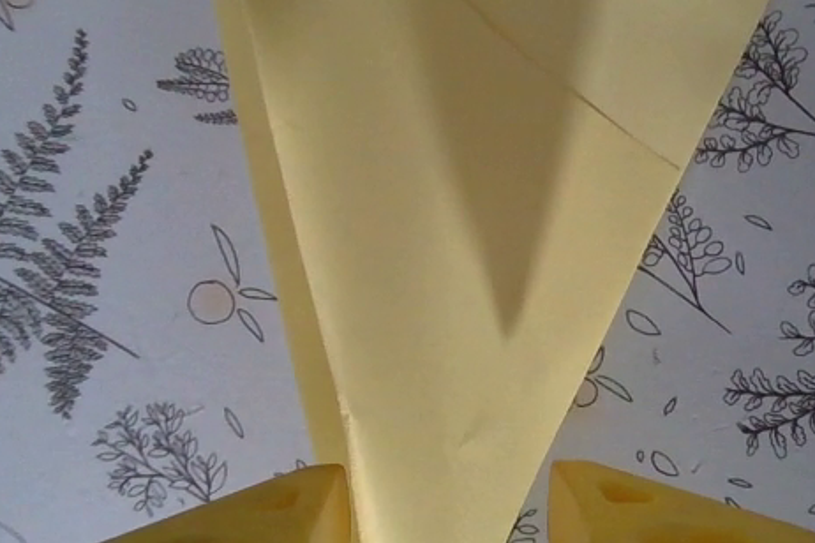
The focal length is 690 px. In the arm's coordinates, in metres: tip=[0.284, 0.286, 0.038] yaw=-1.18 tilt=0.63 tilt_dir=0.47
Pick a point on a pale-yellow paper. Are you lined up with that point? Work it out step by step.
Pale-yellow paper: pixel (489, 14)
Going straight down, the gripper lands at: (455, 474)
Error right in the picture: about 0.007 m
Error up in the picture: about 0.080 m
Picture right, in the arm's axes = (cos(yaw), sin(yaw)) = (cos(-1.18), sin(-1.18)) = (0.381, -0.925)
Picture up, in the arm's axes = (-sin(yaw), cos(yaw)) = (0.925, 0.381)
Move = error right * picture right + error up * picture up = 0.007 * (0.381, -0.925) + 0.080 * (0.925, 0.381) = (0.077, 0.024) m
New position = tip + move = (0.284, 0.286) + (0.077, 0.024) = (0.361, 0.310) m
Length of the move = sqrt(0.077^2 + 0.024^2) = 0.081 m
Lined up (within 0.02 m)? 0.081 >= 0.02, so no
